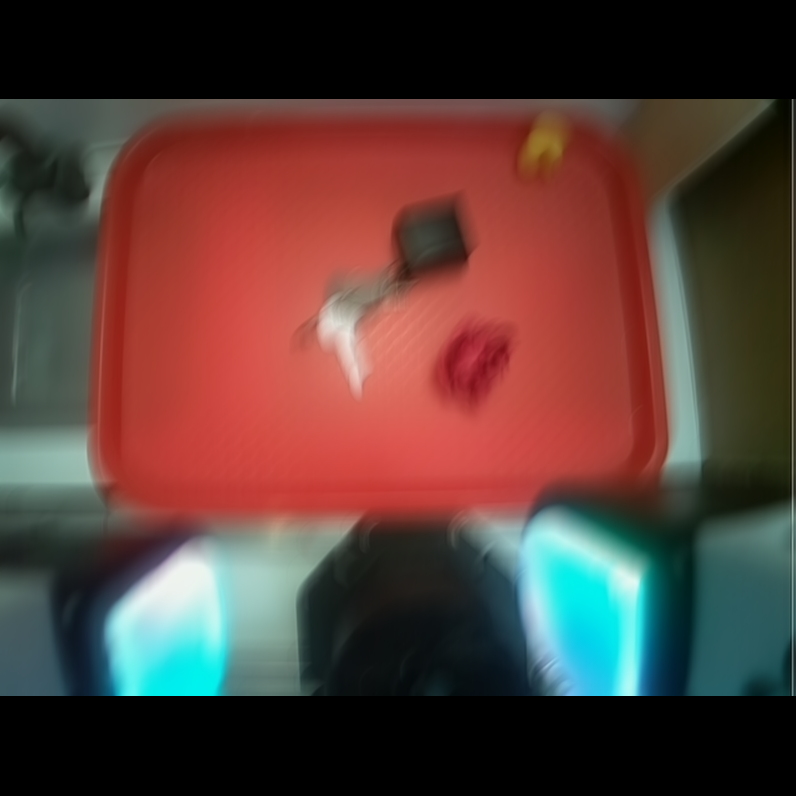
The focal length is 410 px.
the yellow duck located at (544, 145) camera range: 12.0 inches
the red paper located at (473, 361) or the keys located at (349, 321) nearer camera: the red paper
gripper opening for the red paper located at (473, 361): 1.6 inches
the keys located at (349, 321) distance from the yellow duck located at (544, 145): 8.1 inches
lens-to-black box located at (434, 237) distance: 11.4 inches
